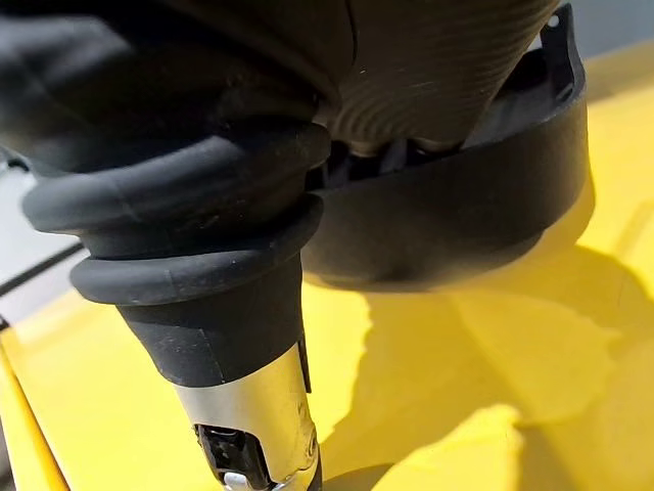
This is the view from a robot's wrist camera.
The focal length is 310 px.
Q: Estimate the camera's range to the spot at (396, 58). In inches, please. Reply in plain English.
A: Around 2.6 inches.
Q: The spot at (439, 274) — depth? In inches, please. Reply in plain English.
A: Around 6.2 inches.
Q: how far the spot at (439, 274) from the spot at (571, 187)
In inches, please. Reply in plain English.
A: Looks like 2.8 inches.
